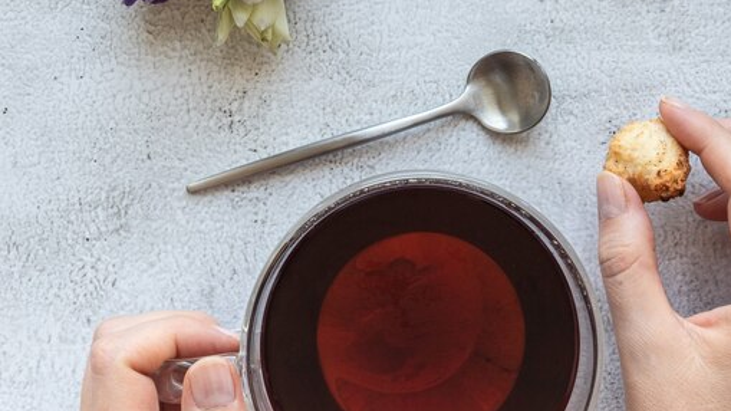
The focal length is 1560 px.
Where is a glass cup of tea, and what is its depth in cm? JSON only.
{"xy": [418, 354], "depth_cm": 48.3}
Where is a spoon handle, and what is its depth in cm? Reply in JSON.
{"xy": [322, 147], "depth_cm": 52.5}
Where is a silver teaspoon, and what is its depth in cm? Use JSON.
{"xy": [483, 99], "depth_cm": 53.0}
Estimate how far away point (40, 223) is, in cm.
53.7
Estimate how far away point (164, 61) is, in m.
0.535
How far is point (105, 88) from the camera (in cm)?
53.6
